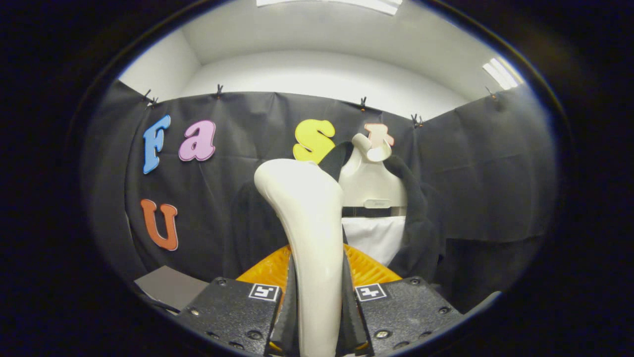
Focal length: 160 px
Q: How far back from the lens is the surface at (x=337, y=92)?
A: It's 76.0cm away.
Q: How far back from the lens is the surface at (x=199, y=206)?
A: It's 51.5cm away.
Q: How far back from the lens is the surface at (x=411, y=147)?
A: It's 85.0cm away.
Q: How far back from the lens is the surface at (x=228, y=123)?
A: It's 57.6cm away.
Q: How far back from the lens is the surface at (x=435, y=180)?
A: It's 68.9cm away.
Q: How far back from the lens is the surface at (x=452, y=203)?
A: It's 55.4cm away.
